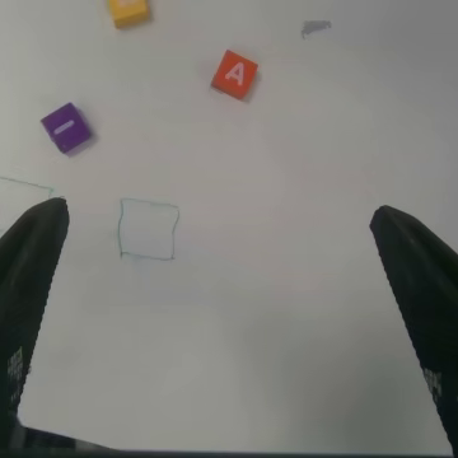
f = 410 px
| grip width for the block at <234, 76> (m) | 0.029 |
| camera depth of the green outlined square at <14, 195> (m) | 0.347 |
